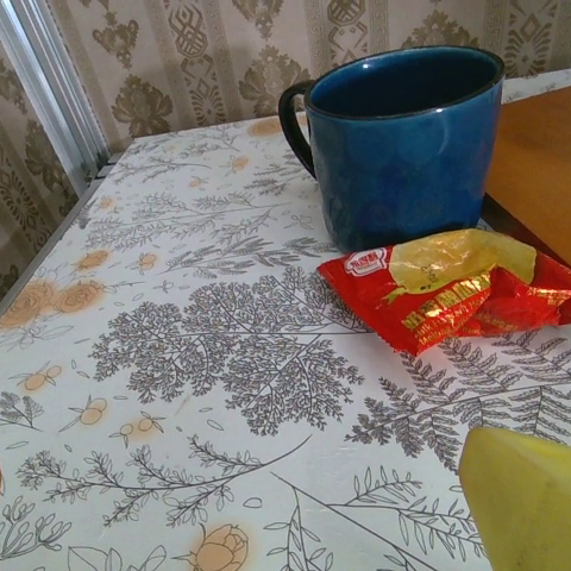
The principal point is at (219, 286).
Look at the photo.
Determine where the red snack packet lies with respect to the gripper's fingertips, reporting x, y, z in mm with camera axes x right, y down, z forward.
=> [91, -32, 89]
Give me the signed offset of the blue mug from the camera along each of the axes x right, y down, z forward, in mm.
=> [77, -63, 195]
